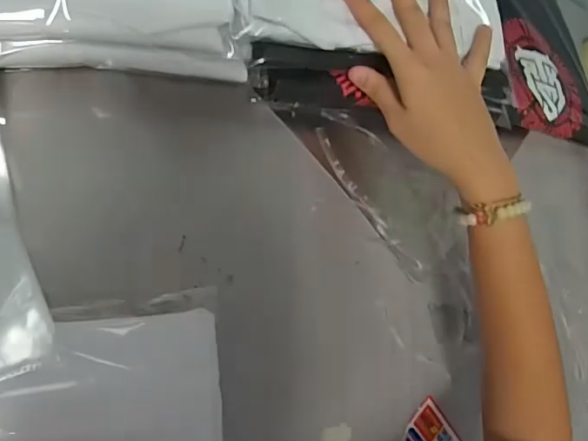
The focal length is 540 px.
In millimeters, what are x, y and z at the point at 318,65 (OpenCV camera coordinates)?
(23, -113, 385)

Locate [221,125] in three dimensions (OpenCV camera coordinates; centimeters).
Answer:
(-5.2, -7.2, 39.8)

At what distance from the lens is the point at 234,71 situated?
363 millimetres

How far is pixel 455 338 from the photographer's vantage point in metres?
0.439

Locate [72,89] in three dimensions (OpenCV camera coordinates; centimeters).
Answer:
(-15.3, -9.9, 35.8)

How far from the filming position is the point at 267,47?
14.66 inches

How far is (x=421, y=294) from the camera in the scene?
1.430 ft

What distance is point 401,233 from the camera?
17.36 inches

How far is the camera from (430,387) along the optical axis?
0.424 meters

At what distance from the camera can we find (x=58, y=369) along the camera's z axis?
0.289 metres

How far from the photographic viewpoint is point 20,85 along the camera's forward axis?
0.341m

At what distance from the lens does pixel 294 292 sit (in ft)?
1.276
